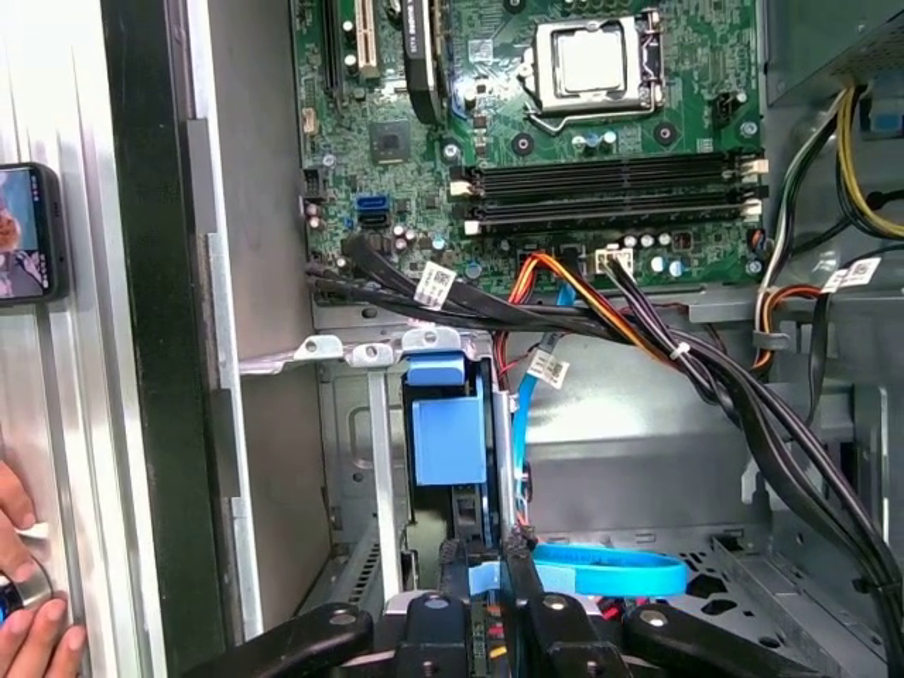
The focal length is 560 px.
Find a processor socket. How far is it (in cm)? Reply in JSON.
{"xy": [585, 69], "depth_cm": 28.9}
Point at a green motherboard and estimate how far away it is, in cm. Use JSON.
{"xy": [369, 149], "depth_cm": 30.1}
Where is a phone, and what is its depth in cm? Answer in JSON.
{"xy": [33, 229], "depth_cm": 31.8}
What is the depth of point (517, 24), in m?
0.294
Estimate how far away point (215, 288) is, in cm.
15.7
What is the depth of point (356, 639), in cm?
10.1
